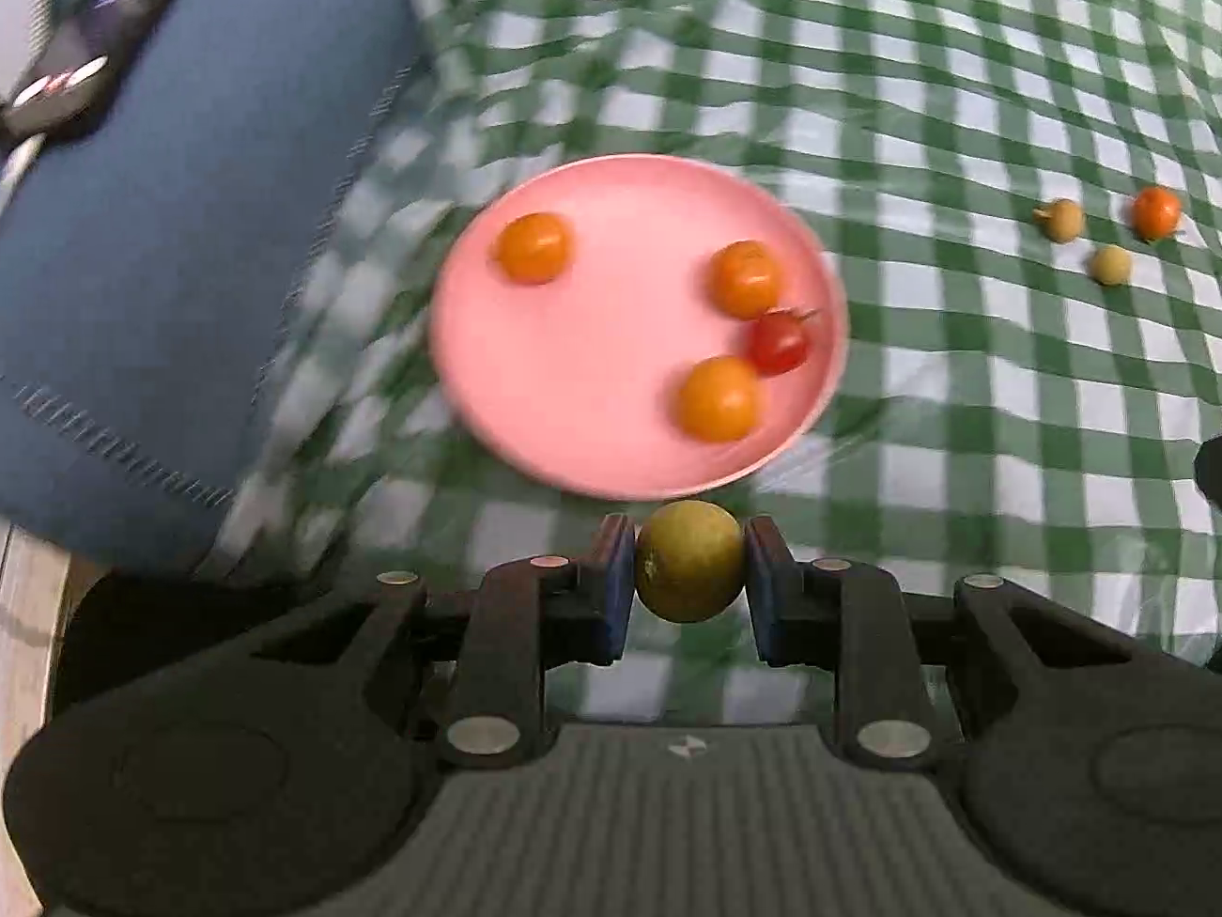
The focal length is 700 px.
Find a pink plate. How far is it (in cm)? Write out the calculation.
Position in the image: (561, 346)
Edge pixels: (429, 328), (847, 328)
Apparent size = 847 − 429 = 418 px
Physical size ≈ 20.0 cm
Distance = focal length × physical size / apparent size = 700 × 20.0 / 418 = 33.5 cm
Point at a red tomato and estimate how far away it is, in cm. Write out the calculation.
Position in the image: (779, 341)
Edge pixels: (744, 342), (813, 342)
Apparent size = 813 − 744 = 69 px
Physical size ≈ 3.3 cm
Distance = focal length × physical size / apparent size = 700 × 3.3 / 69 = 33.5 cm
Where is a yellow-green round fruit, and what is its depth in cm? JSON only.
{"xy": [691, 552], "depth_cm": 12.5}
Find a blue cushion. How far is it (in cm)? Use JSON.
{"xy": [194, 205], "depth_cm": 22.9}
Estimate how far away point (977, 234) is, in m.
0.408
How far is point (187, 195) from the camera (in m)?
0.225
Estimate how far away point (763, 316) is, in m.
0.339
